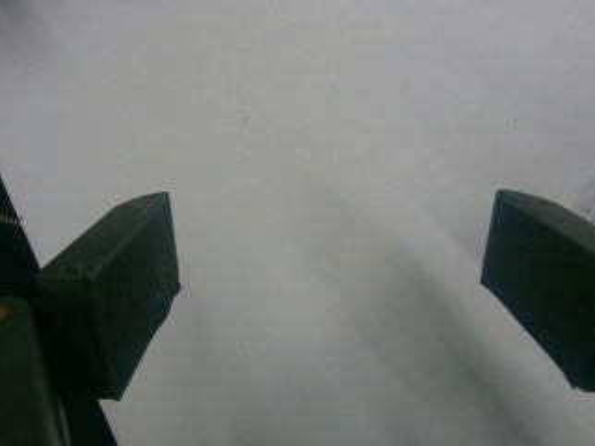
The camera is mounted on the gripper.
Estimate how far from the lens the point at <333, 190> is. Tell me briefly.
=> Estimated at 6.2 inches.
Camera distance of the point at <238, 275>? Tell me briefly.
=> It's about 6.1 inches away.
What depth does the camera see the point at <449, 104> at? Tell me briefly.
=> Somewhere near 6.3 inches.
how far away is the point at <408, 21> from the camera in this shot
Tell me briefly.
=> Roughly 7.2 inches from the viewpoint.
